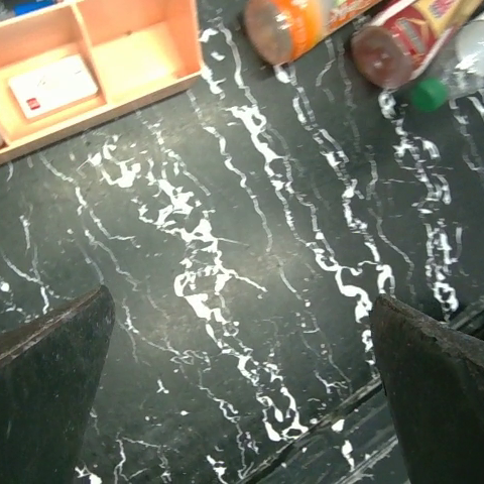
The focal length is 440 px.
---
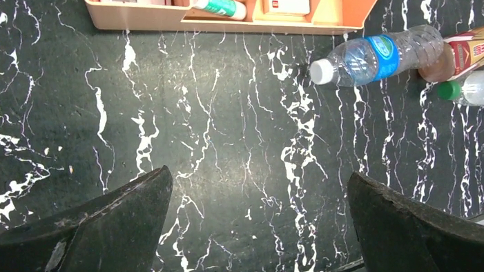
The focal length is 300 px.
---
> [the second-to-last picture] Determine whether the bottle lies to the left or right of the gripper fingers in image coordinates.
Right
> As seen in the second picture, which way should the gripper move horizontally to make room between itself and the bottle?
Left
